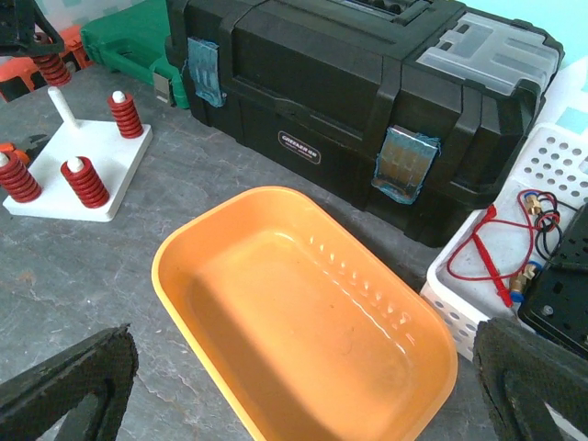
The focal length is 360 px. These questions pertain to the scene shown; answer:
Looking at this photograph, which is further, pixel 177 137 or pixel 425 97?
pixel 177 137

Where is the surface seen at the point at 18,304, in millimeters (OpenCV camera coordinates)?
(-261, 82, 337)

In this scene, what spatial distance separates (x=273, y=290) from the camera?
356 millimetres

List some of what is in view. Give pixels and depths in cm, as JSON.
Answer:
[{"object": "white peg board", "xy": [118, 172], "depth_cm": 42.9}, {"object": "black toolbox", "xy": [349, 101], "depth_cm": 32.5}, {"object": "white basket", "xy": [542, 175], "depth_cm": 44.3}, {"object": "orange tray", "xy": [303, 312], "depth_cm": 34.3}]

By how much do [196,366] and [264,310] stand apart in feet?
0.254

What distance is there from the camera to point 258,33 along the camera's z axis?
0.342 metres

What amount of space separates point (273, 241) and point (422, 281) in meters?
0.162

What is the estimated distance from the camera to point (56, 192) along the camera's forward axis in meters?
0.406

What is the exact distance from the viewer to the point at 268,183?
445mm

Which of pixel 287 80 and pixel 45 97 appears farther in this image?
pixel 45 97

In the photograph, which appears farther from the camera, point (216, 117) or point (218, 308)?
point (216, 117)

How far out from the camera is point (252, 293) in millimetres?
352

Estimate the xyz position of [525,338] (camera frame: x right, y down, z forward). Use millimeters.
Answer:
(50, 25, 75)

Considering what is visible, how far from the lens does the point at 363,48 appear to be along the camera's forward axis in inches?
12.16

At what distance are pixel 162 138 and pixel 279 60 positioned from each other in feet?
0.732

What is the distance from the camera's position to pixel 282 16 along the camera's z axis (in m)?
0.339

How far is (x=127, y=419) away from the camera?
0.932 feet

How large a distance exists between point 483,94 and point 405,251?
0.178 m
